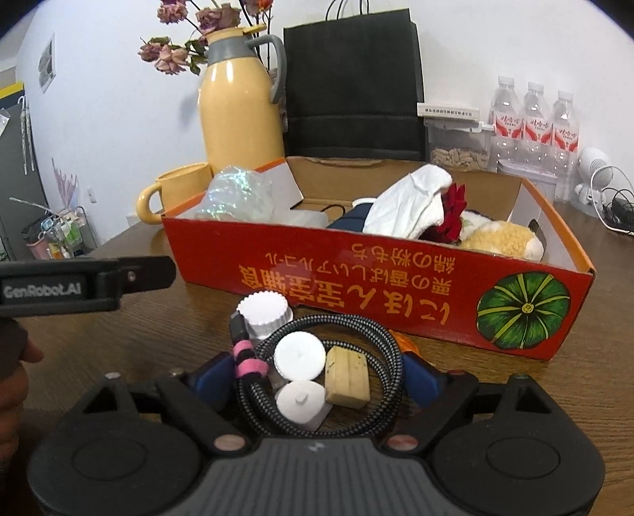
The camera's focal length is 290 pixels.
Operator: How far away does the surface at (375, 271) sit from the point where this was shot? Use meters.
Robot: Roughly 0.170 meters.
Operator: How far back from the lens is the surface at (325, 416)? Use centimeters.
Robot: Roughly 14.1 centimeters.
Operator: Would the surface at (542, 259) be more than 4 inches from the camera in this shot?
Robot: Yes.
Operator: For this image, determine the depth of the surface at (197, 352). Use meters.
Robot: Roughly 0.193 meters.
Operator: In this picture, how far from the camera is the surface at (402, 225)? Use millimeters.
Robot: Roughly 178 millimeters.
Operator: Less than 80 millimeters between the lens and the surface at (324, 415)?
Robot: No.
